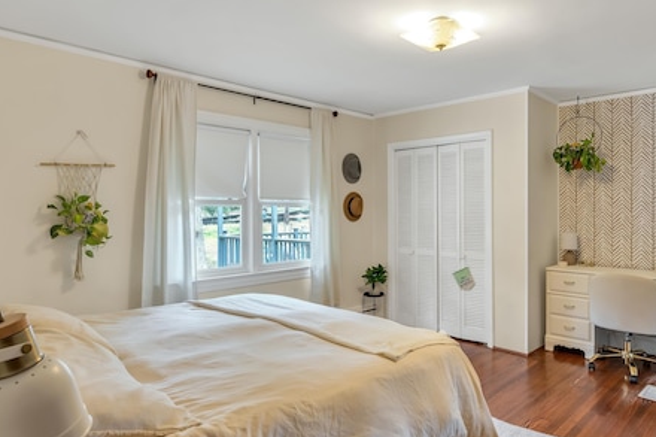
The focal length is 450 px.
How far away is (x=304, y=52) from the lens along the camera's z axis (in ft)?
10.5

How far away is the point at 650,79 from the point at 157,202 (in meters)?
4.15

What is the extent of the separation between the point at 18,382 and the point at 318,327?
1.89m

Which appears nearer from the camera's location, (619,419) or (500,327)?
(619,419)

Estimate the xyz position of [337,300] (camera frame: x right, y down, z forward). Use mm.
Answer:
(118, 841, 4660)

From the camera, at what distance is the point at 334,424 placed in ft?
5.47

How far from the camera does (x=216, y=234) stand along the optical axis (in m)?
4.08

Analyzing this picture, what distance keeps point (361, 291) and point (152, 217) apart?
8.18 feet

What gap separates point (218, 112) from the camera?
401 cm

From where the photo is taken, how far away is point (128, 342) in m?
2.33

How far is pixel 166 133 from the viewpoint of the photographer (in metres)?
3.57

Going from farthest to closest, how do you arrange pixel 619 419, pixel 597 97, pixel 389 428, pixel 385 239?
pixel 385 239
pixel 597 97
pixel 619 419
pixel 389 428

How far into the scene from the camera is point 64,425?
618 millimetres

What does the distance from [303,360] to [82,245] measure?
6.66 feet

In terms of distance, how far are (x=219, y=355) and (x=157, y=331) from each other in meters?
0.59

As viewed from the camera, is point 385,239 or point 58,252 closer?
point 58,252

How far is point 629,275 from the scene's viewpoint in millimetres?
3361

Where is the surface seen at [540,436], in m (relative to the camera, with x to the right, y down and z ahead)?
(1.28, 1.30, 2.59)

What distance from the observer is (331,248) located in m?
4.65

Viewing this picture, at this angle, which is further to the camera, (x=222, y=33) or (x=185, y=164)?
(x=185, y=164)

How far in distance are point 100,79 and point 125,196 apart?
838 mm

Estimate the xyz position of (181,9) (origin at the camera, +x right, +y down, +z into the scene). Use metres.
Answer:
(-0.80, -1.16, 2.58)

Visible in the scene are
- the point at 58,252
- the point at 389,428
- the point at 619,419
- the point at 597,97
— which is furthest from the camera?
the point at 597,97
